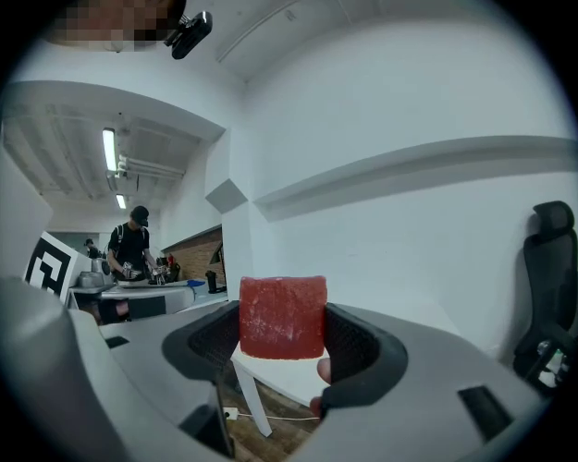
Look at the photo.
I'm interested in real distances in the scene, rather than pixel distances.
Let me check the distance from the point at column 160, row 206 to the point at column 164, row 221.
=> 0.94 m.
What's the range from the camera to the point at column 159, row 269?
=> 2.50 m.
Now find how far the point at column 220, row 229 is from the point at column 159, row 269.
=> 2.58 m.
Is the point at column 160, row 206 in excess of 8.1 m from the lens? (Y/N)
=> N.
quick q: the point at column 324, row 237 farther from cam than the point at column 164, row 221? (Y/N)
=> N.
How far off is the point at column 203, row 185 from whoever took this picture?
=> 1.64 m.
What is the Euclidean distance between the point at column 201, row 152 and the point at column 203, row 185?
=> 0.74 m.
